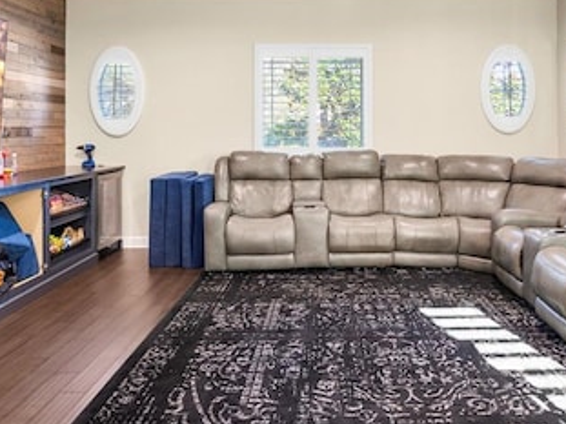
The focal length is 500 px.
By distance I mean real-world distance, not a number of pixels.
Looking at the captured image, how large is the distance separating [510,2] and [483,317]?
3531 mm

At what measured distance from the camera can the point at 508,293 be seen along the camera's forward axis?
391cm

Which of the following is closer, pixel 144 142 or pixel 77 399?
pixel 77 399

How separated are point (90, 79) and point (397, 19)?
11.1ft

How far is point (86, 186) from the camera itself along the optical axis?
4.88 m

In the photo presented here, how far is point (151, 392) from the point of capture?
259 centimetres

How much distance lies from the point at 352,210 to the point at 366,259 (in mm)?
590

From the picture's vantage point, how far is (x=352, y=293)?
13.1ft

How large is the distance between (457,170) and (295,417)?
3.40 meters

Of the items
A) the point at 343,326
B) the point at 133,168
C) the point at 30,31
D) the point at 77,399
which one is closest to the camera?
the point at 77,399

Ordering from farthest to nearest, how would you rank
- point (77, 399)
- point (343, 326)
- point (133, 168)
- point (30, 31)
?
point (133, 168) > point (30, 31) > point (343, 326) > point (77, 399)

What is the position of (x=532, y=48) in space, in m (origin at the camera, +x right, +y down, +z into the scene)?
(2.70, -1.78, 5.12)

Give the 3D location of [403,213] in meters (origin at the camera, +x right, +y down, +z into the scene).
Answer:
(1.20, 0.00, 4.96)

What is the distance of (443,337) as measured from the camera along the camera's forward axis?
124 inches

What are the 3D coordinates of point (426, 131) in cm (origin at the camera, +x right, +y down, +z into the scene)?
(158, -89, 534)

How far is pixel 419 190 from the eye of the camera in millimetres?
5002

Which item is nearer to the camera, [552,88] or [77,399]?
[77,399]

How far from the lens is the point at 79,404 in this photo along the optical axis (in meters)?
2.50

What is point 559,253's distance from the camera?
3171 mm

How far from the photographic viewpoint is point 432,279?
431 cm

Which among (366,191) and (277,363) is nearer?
(277,363)

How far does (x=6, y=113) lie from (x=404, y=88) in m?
3.86

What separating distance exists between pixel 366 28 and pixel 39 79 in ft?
11.1
